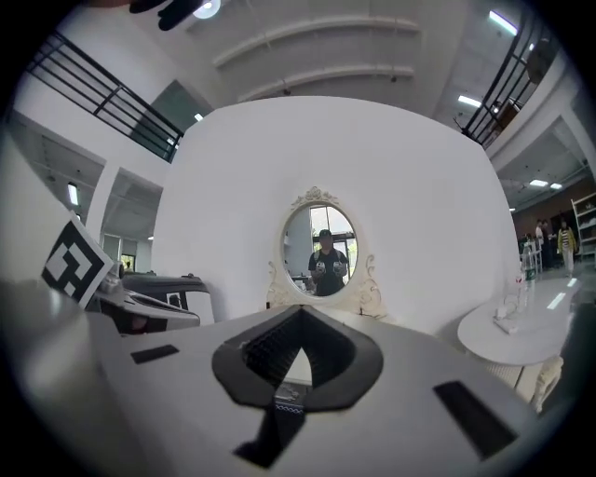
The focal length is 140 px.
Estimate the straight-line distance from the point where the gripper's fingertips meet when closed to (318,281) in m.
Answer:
0.725

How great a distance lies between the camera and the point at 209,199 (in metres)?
1.125

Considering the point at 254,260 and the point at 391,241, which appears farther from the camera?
the point at 254,260

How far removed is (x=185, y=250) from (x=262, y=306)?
950 millimetres

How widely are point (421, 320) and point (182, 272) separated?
1885mm

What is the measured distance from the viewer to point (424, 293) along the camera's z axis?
2.023 ft

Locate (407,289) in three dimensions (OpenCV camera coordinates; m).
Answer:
(0.573, 0.284, 0.646)

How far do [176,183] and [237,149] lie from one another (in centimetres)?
105.3

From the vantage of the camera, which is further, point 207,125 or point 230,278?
point 207,125

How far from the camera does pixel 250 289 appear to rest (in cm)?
86.3

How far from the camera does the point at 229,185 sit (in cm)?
108.1

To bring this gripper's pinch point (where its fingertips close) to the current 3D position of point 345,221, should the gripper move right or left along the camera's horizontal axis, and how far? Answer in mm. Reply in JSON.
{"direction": "right", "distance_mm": 254}

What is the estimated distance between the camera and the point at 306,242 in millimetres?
856

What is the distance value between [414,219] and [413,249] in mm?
178

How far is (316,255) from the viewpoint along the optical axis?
83.0 cm

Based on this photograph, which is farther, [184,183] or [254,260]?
[184,183]

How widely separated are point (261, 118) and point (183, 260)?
162.1 cm

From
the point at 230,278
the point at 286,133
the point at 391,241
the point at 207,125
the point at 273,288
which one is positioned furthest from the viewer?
the point at 207,125

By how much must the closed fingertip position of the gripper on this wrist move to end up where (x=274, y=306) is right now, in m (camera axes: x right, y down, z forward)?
(-0.166, 0.357, 0.680)

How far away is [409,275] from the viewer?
0.657 meters

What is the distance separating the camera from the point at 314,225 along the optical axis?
858mm

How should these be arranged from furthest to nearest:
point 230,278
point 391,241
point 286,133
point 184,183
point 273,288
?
point 184,183 → point 286,133 → point 230,278 → point 273,288 → point 391,241

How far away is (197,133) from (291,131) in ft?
5.756

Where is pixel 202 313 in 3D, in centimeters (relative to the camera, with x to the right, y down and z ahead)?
(-60.2, 45.4, 67.8)

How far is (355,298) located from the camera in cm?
70.3

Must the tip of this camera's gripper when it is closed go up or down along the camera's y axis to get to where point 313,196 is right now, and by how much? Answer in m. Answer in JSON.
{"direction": "up", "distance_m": 0.312}

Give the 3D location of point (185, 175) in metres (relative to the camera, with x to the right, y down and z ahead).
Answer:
(-1.451, -0.769, 1.362)
